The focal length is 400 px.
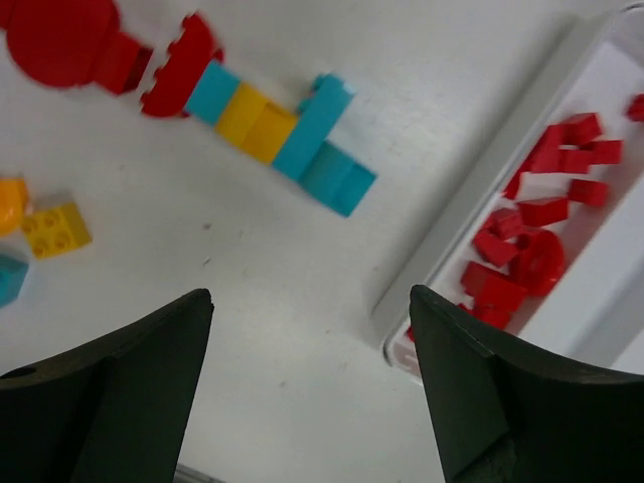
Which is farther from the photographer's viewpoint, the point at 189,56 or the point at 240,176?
the point at 240,176

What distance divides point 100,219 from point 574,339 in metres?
0.381

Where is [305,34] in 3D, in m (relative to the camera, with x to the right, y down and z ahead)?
(-0.012, -0.137, 0.257)

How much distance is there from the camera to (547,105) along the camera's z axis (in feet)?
0.774

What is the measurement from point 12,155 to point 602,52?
0.405 meters

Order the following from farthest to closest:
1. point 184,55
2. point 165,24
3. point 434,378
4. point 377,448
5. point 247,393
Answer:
point 377,448
point 247,393
point 165,24
point 184,55
point 434,378

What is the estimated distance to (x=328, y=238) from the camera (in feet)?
0.972

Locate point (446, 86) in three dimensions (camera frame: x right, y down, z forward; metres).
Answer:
(0.084, -0.108, 0.270)

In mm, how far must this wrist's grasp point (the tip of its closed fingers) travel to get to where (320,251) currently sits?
150

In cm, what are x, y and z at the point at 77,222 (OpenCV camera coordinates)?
(-17.3, -1.5, 27.6)

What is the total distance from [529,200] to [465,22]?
5.08 inches

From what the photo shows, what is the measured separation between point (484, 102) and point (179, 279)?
254mm

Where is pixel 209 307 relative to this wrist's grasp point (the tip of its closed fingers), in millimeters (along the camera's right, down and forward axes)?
(-38, 4, 0)

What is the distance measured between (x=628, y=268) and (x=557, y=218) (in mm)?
88

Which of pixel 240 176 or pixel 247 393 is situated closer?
pixel 240 176

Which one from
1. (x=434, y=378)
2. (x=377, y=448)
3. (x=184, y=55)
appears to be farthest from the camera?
(x=377, y=448)

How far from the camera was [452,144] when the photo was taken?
28.1 centimetres

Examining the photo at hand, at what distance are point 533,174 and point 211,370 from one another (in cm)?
28.8

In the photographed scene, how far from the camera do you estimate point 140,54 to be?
0.209 metres

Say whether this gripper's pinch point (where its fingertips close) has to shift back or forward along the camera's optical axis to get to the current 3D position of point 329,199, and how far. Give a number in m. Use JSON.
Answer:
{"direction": "forward", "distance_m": 0.076}

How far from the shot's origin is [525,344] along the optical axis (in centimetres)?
8.9

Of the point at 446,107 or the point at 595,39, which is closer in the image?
the point at 595,39

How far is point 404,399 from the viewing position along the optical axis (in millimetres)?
339

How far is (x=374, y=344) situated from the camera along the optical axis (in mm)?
323

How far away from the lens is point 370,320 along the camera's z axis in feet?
1.037

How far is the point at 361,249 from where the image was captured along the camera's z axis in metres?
0.299

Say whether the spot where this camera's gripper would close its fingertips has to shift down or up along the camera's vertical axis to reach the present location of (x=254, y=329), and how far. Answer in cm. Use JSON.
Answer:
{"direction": "down", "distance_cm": 4.8}
